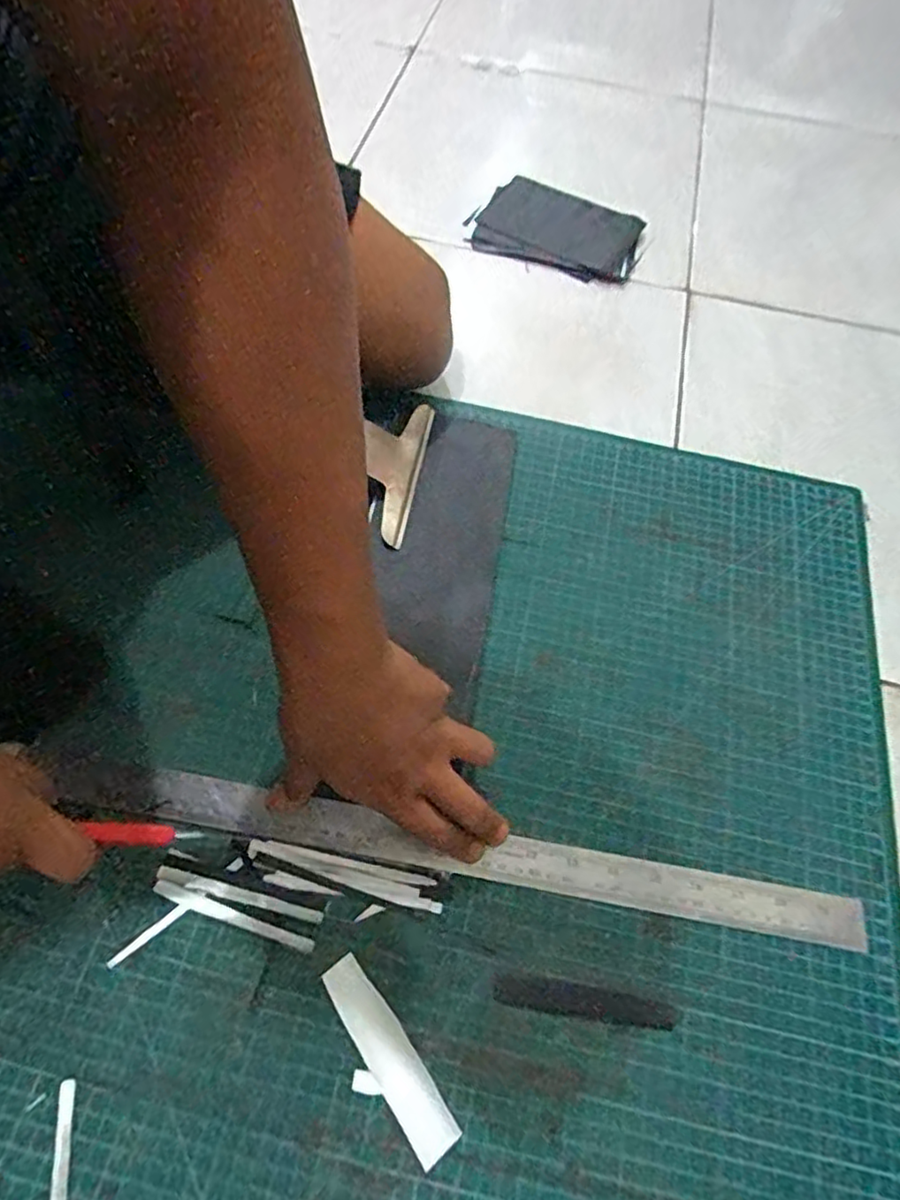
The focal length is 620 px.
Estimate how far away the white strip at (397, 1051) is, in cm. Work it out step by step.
Edges: (335, 963), (445, 1155)
True size ~ 11.8 cm
Size in the image = sqrt((445 - 335)**2 + (1155 - 963)**2) = 221 px
Depth = focal length * true size / size in the image = 620 * 11.8 / 221 = 33.1 cm
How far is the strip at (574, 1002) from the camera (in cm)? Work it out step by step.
Edges: (493, 985), (678, 1021)
True size ~ 10.5 cm
Size in the image = sqrt((678 - 493)**2 + (1021 - 985)**2) = 188 px
Depth = focal length * true size / size in the image = 620 * 10.5 / 188 = 34.6 cm
